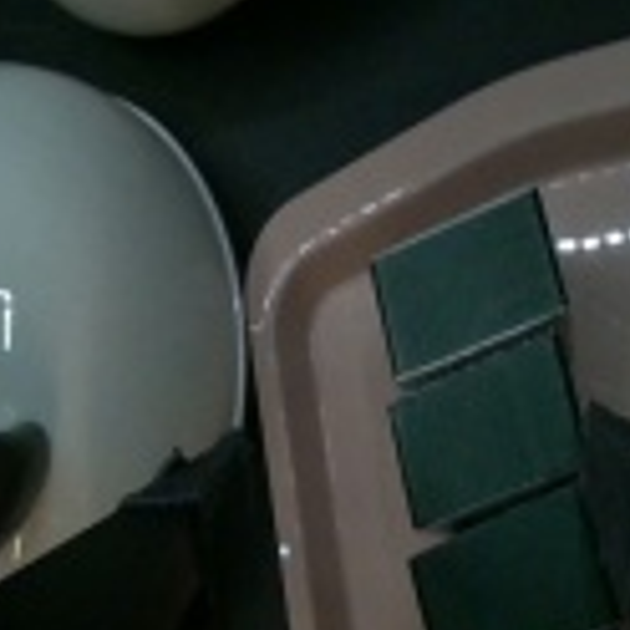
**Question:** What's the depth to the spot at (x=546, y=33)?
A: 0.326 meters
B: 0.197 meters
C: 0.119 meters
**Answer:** B

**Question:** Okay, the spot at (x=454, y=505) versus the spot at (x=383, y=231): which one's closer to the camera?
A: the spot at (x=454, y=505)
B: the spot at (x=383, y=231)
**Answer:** A

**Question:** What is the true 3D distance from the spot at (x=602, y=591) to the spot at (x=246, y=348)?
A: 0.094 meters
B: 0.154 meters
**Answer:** A

